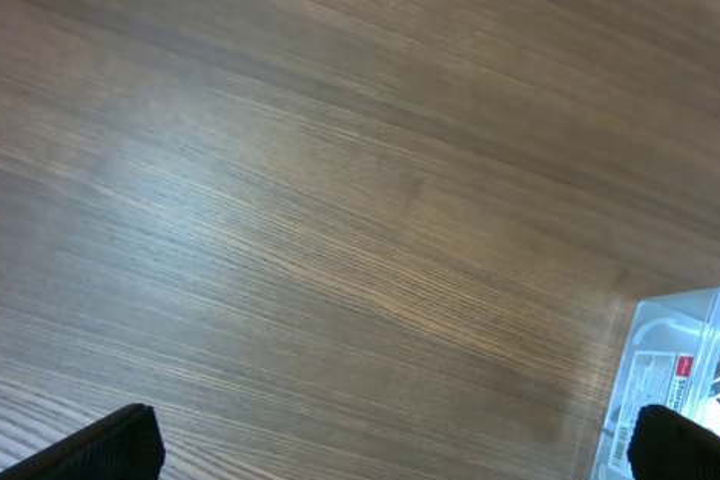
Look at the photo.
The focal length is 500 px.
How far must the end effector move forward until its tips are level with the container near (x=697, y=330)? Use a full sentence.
Along the gripper's pointing direction, the container lies ahead of the fingertips by 166 mm.
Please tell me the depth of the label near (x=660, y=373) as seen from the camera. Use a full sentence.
From where the picture was taken, the label near (x=660, y=373) is about 306 mm away.
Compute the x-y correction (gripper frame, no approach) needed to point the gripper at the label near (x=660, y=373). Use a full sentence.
In gripper coordinates, pointing the fingers straight at the label near (x=660, y=373) calls for a shift of 161 mm right and 129 mm down.
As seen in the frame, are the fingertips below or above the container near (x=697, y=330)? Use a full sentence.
The fingertips appear below the container near (x=697, y=330) in the frame.
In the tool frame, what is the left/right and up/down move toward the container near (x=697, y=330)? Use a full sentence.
The sideways and vertical offset from the gripper's axis to the container near (x=697, y=330) is 172 mm right and 93 mm down.
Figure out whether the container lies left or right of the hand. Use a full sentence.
Relative to the gripper, the container is on the right.
